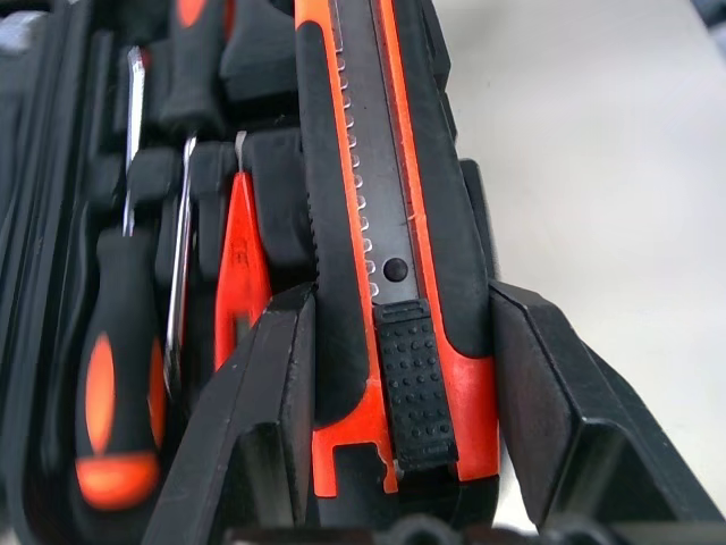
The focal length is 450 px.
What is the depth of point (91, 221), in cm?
15.3
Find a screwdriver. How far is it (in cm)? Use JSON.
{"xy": [119, 400], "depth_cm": 12.6}
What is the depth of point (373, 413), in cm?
9.3
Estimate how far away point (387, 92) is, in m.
0.118
